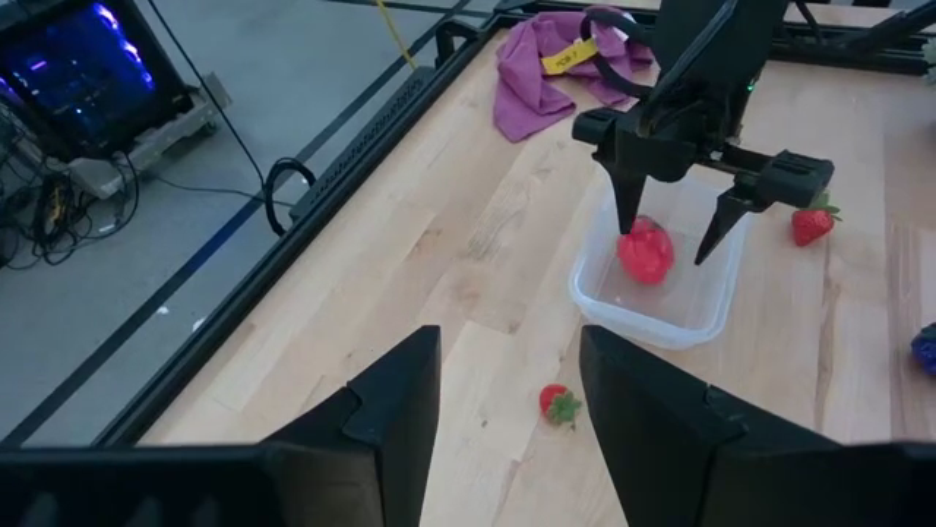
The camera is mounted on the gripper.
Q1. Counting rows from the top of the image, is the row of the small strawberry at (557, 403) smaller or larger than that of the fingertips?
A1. The row number is larger for the small strawberry at (557, 403).

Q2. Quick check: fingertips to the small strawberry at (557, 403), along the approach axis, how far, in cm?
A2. 20.9 cm.

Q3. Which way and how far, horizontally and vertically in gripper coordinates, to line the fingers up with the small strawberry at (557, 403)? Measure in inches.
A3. Go 2.2 in to the right and 6.5 in down.

